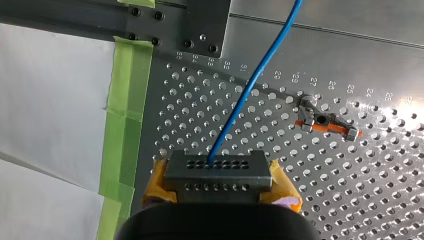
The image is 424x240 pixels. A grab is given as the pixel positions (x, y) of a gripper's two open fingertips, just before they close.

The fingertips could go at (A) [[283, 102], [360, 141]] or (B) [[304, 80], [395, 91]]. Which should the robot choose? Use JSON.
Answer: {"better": "A", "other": "misses"}

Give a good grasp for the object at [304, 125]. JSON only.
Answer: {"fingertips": [[316, 142], [326, 99]]}

